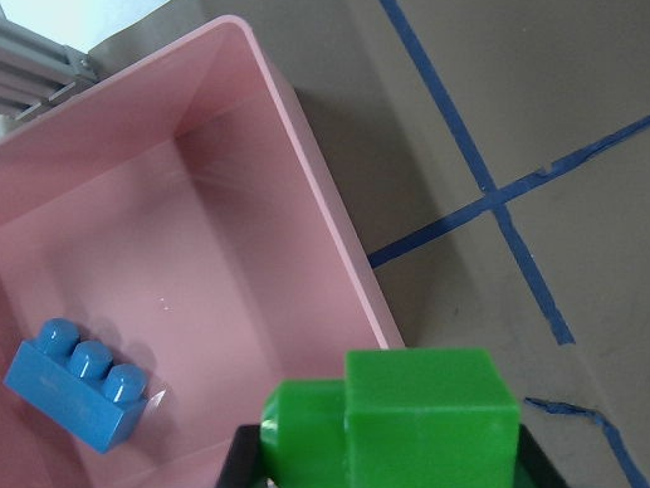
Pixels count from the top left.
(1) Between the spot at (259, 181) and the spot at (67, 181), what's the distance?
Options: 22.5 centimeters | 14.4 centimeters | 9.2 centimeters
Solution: 14.4 centimeters
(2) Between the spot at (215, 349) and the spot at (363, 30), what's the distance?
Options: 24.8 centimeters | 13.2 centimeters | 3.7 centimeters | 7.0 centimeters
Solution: 24.8 centimeters
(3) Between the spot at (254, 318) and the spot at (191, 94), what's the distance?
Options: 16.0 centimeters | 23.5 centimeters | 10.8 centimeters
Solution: 16.0 centimeters
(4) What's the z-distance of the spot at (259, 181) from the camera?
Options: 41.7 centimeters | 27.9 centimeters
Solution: 41.7 centimeters
